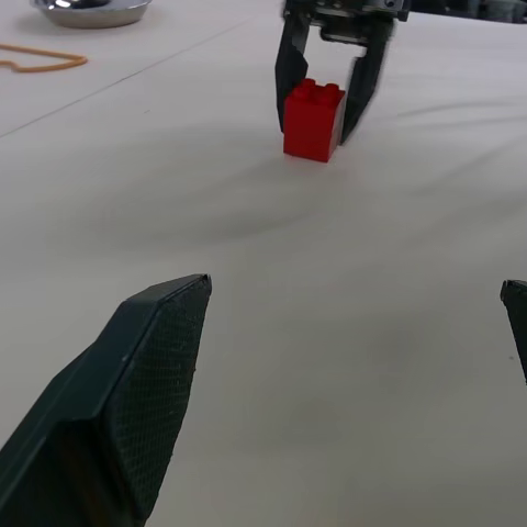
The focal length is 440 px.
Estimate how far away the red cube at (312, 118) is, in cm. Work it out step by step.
Actual size ≈ 4.9 cm
Opposite edges: (306, 158), (318, 83)
Size in the image = √((318 - 306)² + (158 - 83)²) = 76 px
Depth = focal length · actual size / size in the image = 440 · 4.9 / 76 = 28.4 cm
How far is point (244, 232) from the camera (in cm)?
23.2
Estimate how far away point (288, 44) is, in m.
0.288
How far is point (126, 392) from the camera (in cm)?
6.1
